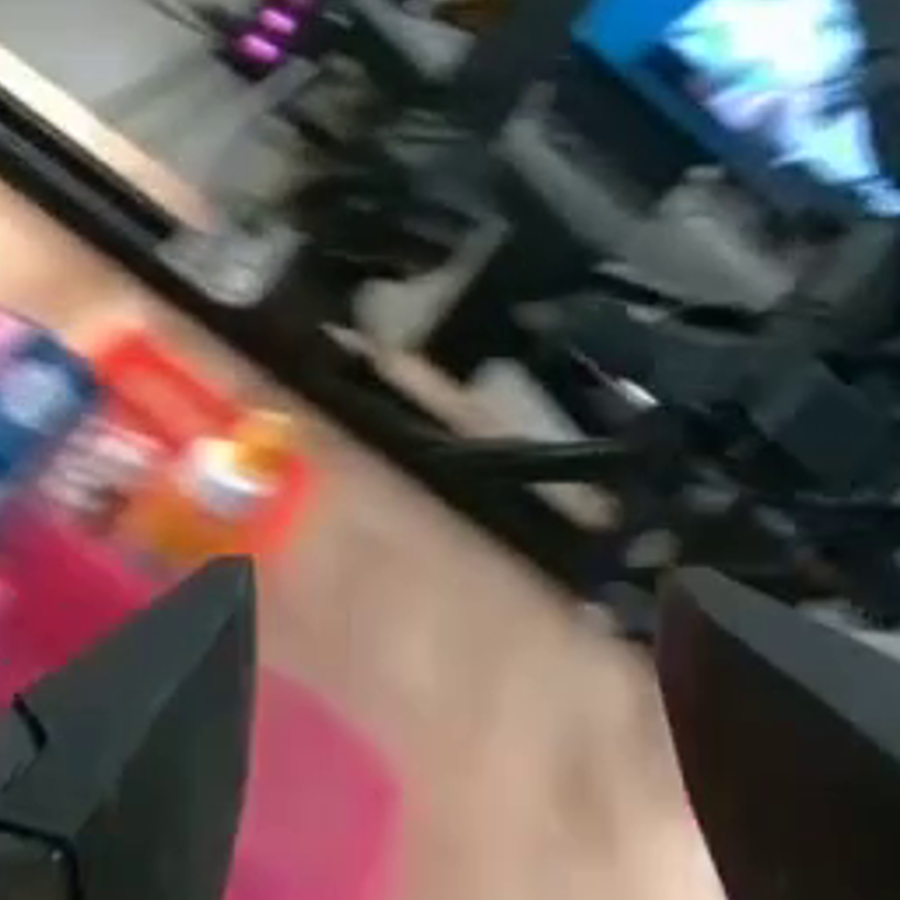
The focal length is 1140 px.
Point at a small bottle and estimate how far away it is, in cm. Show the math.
Pixel: (187, 520)
Opposite edges: (152, 562), (288, 426)
Span in the image = sqrt((288 - 152)**2 + (562 - 426)**2) = 192 px
Physical span ~ 6.8 cm
Depth = focal length * physical span / span in the image = 1140 * 6.8 / 192 = 40.4 cm
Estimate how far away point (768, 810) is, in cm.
8.4
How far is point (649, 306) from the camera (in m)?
0.985
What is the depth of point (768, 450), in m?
0.458
